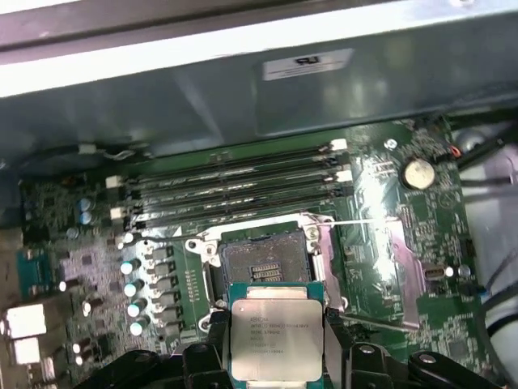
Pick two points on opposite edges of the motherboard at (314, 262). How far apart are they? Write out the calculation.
Physical size ≈ 30.1 cm
Edge pixels: (24, 298), (471, 243)
Size in the image = sqrt((471 - 24)^2 + (298 - 243)^2) = 450 px
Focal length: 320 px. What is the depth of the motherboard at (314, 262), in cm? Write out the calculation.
Distance from the camera = focal length * physical size / size in the image = 320 * 30.1 / 450 = 21.4 cm
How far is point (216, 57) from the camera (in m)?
0.074
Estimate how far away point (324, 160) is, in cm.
21.7
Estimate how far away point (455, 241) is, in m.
0.220
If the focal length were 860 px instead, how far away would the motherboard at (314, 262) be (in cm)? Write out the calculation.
Distance from the camera = focal length * physical size / size in the image = 860 * 30.1 / 450 = 57.5 cm
